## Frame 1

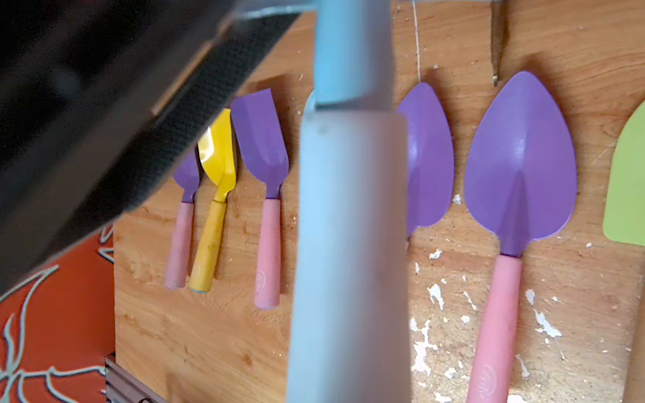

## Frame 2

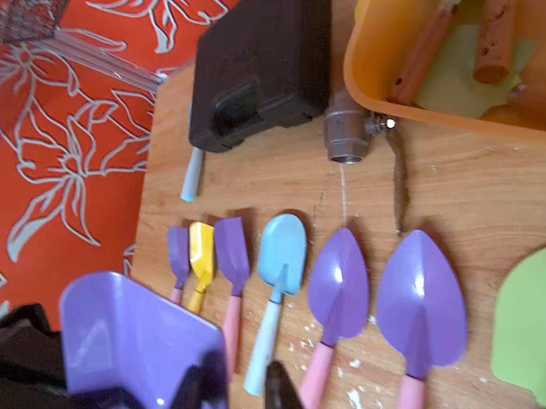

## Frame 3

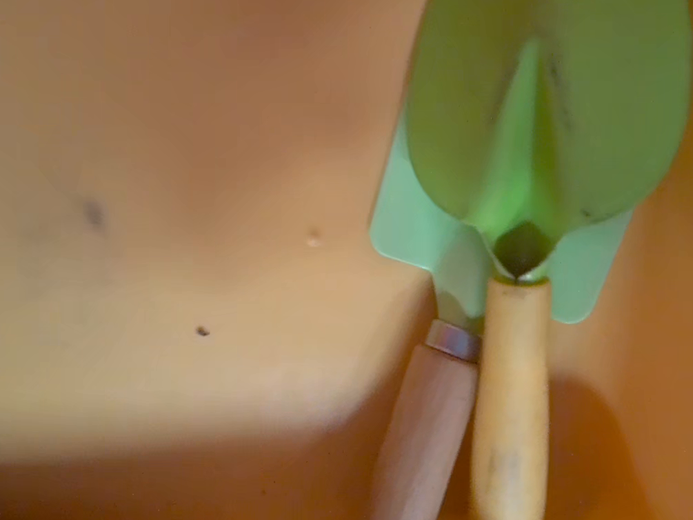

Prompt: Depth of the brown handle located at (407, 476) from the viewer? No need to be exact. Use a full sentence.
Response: In camera coordinates, the brown handle located at (407, 476) has a depth of 13 centimetres.

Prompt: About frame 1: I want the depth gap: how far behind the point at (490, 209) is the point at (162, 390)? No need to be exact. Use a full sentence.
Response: The depth of the point at (162, 390) exceeds that of the point at (490, 209) by 34 centimetres.

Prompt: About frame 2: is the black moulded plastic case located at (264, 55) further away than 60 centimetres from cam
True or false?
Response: false

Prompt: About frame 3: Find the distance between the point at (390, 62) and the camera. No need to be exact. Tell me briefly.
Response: The camera depth at the point at (390, 62) is 14 centimetres.

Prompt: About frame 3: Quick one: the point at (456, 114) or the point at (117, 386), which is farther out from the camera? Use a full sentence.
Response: Of the point at (117, 386) and the point at (456, 114), the one farther from the camera is the point at (117, 386).

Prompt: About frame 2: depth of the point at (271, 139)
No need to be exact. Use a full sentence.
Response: The estimated depth of the point at (271, 139) from the camera is 47 centimetres.

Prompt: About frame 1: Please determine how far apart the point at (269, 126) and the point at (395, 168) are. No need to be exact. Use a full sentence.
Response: The real-world distance between the point at (269, 126) and the point at (395, 168) is approximately 34 centimetres.

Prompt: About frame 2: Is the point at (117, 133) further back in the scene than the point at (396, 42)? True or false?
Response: true

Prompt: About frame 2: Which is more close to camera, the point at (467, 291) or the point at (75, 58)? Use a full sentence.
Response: In the comparison between the point at (467, 291) and the point at (75, 58), the closer to the camera is the point at (467, 291).

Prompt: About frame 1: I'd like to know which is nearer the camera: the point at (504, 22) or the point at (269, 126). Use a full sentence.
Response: Between the point at (504, 22) and the point at (269, 126), the lens is nearest to the point at (504, 22).

